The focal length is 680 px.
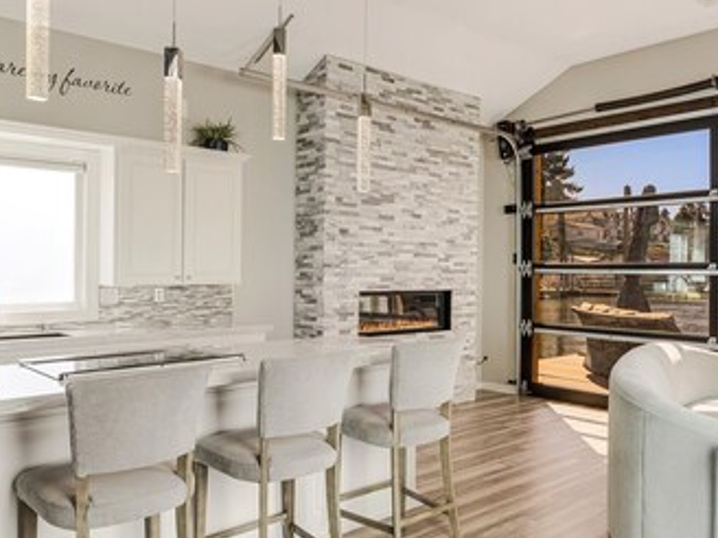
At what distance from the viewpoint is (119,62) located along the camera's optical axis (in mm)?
5486

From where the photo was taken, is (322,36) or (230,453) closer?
(230,453)

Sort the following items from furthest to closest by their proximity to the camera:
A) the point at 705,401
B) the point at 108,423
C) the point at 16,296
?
the point at 16,296
the point at 705,401
the point at 108,423

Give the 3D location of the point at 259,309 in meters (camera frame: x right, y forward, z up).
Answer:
(-0.81, 6.07, -0.34)

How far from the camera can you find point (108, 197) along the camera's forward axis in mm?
5347

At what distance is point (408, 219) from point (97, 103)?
8.91 feet

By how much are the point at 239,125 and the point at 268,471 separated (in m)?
3.85

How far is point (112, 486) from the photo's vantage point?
2501 mm

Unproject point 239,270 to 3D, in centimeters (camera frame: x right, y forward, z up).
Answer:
(-93, 579, 0)

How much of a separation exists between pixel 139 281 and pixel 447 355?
9.14ft

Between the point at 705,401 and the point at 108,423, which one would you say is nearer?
the point at 108,423

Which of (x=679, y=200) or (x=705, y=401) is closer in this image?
(x=705, y=401)

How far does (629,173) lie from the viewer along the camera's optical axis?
6413 mm

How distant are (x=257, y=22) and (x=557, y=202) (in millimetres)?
3564

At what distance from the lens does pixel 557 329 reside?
7098 millimetres

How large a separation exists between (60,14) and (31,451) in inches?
136

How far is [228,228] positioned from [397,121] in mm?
1887

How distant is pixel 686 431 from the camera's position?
2.78 metres

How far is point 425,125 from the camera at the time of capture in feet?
21.6

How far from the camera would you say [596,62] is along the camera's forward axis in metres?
6.53

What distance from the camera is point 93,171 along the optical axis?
556cm

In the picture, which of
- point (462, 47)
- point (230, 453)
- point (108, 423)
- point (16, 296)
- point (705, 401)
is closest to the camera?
point (108, 423)

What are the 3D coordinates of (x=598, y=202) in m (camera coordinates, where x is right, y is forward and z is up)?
(2.48, 6.69, 0.69)
